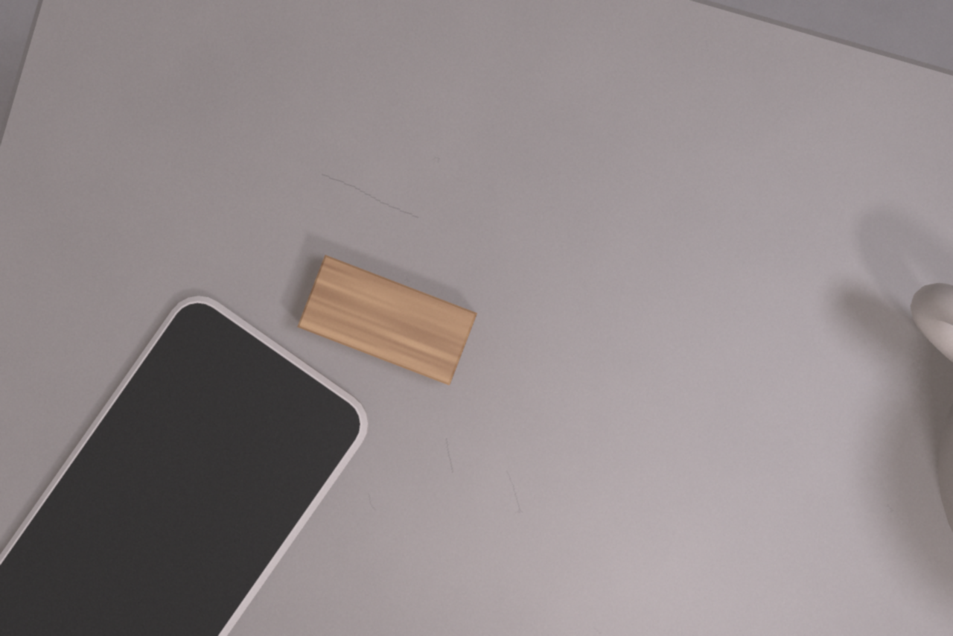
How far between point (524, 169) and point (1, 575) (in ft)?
0.637

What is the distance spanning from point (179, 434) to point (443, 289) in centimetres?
8.9

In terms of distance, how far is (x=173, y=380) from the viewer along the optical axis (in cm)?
46.4

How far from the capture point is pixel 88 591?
18.21 inches

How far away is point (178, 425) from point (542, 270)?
11.6 centimetres

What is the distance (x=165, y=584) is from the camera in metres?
0.463

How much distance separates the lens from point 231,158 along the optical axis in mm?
473

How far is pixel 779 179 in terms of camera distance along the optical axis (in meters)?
0.473

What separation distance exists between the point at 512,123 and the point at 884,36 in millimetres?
934

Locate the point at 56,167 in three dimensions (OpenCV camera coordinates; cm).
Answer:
(-12.5, -4.5, 47.3)

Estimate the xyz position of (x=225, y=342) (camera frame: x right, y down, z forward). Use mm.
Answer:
(-74, 7, 464)

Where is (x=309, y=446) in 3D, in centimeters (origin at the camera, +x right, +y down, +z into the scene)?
(-4.9, 3.8, 46.3)

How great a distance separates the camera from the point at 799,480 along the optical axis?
471 millimetres

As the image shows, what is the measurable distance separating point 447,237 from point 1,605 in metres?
0.169

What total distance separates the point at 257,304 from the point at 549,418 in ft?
0.306

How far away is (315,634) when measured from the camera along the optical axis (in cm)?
47.1

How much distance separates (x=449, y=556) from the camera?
47.1cm

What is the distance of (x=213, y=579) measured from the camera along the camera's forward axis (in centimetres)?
46.3
